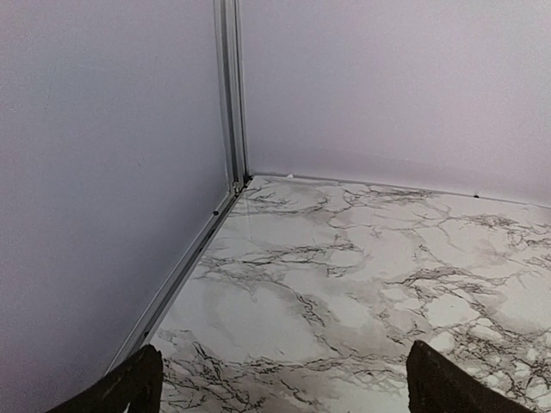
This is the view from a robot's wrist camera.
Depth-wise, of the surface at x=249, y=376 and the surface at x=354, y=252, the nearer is the surface at x=249, y=376.
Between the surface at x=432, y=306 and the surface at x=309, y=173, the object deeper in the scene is the surface at x=309, y=173.
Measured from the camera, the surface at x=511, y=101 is 0.349 m away.
